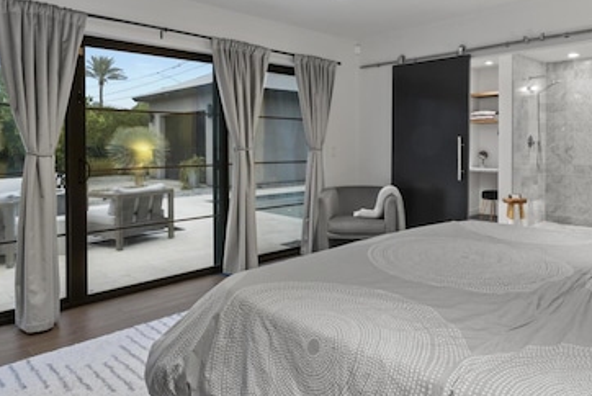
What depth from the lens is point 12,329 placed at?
11.5 feet

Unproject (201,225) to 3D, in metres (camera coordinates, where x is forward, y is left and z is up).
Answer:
(4.71, 0.89, -0.25)

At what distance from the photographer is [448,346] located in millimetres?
1283

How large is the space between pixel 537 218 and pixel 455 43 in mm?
2110

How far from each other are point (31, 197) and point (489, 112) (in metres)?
4.15

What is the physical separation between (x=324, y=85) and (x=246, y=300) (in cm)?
382

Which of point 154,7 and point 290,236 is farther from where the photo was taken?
point 290,236

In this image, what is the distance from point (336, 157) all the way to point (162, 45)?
7.63 feet

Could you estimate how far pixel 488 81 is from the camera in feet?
15.8

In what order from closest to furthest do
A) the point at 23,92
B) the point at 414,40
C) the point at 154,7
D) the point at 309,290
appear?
the point at 309,290, the point at 23,92, the point at 154,7, the point at 414,40

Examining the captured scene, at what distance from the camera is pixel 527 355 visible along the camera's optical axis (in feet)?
3.96

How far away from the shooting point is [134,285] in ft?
13.9

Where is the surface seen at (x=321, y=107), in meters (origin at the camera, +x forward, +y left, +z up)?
(5.14, -0.30, 1.03)

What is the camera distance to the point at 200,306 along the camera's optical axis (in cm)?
194

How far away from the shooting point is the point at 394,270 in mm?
2029

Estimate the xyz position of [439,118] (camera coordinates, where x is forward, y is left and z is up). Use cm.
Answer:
(474, -152, 84)

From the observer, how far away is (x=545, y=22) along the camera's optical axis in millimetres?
3799

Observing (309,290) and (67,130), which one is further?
(67,130)

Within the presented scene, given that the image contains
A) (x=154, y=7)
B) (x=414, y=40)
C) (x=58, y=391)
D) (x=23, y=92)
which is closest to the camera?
(x=58, y=391)

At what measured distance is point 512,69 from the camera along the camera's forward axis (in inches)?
166

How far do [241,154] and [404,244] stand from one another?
2.44 metres

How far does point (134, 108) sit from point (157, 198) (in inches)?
32.7

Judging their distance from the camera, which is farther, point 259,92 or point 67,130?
point 259,92
